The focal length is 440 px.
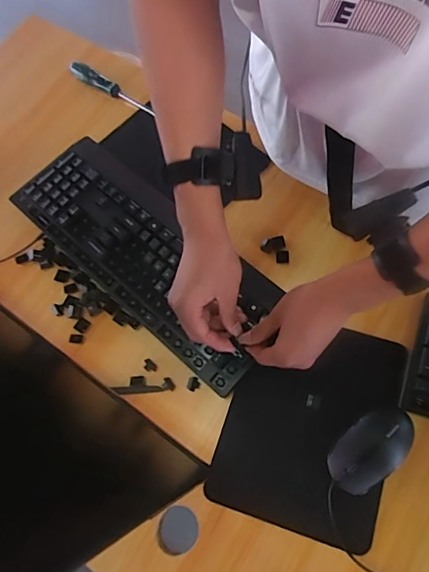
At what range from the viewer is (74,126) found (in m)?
0.738

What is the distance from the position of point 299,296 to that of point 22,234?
450 millimetres

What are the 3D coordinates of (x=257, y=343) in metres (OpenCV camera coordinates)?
(0.049, 0.059, 0.476)

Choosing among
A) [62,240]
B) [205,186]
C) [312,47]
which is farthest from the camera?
[62,240]

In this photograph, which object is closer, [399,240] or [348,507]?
[399,240]

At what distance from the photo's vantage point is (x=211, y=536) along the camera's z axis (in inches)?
20.66

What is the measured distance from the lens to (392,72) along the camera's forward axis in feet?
0.917

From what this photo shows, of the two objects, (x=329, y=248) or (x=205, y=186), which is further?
(x=329, y=248)

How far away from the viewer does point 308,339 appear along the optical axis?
0.424m

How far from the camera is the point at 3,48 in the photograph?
82.3 centimetres

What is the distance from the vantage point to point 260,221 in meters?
0.622

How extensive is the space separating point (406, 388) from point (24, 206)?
584mm

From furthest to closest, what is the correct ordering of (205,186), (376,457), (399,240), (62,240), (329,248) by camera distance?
(62,240) → (329,248) → (376,457) → (205,186) → (399,240)

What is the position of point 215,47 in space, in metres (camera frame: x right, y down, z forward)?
(0.002, -0.223, 0.395)

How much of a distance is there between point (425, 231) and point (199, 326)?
238 millimetres

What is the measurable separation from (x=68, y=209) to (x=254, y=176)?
0.322 metres

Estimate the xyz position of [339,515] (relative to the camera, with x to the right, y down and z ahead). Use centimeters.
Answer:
(14.3, 25.3, 49.6)

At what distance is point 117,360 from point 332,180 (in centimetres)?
35.9

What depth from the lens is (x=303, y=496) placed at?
51.0cm

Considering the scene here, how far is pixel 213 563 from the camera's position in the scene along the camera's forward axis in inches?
20.37

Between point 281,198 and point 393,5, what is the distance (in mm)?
388

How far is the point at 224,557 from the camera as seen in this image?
20.30 inches

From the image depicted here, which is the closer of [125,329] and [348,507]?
[348,507]
